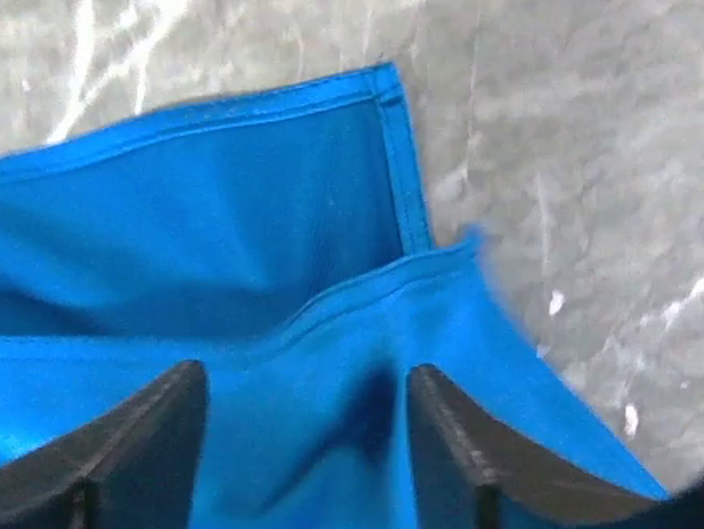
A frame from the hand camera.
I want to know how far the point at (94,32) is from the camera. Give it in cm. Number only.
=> 21.2
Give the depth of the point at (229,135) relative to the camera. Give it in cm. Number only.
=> 20.7
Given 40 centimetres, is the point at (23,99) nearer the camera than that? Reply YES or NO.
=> YES
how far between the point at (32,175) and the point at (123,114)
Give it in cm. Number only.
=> 3.3
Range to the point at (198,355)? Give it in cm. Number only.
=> 20.1
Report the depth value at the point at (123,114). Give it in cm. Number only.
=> 20.9
